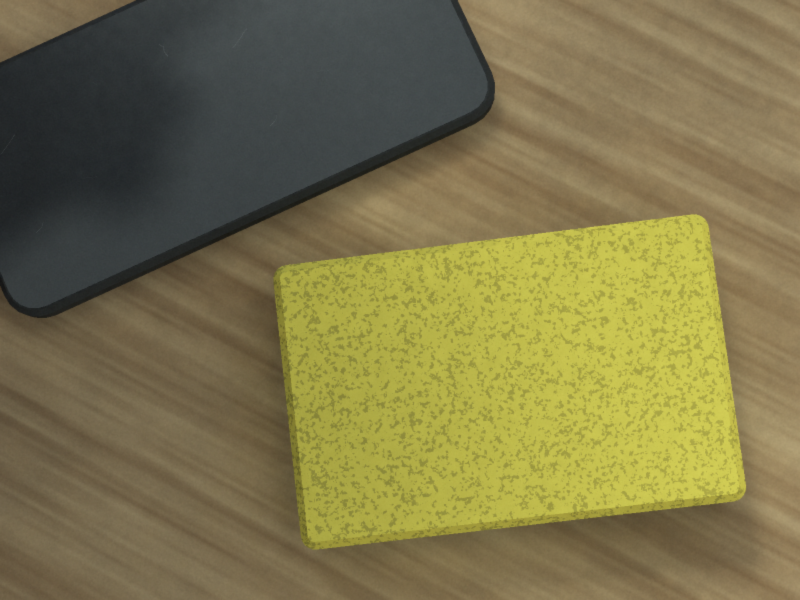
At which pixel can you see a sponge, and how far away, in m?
(507,383), 0.335 m

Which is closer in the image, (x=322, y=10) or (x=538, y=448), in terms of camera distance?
(x=538, y=448)

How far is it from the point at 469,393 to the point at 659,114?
3.75 inches

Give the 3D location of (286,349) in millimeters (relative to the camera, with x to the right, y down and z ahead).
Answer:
(-28, 12, 339)

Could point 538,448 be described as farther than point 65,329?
No

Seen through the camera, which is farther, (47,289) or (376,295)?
(47,289)

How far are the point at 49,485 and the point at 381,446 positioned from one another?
9.5cm

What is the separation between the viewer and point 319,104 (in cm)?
36.3

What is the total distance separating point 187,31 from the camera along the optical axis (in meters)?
0.367

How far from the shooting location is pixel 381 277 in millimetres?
339

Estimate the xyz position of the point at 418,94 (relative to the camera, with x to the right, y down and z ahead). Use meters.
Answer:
(0.005, -0.055, 0.362)

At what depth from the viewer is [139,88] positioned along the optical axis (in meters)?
0.366

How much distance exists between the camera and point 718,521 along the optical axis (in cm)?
35.4

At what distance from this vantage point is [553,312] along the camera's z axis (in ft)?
1.103

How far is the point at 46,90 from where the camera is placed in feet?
1.206

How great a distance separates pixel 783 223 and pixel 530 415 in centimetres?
8.9

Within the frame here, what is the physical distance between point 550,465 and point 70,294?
0.135m

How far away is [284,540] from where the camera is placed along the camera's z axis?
359mm
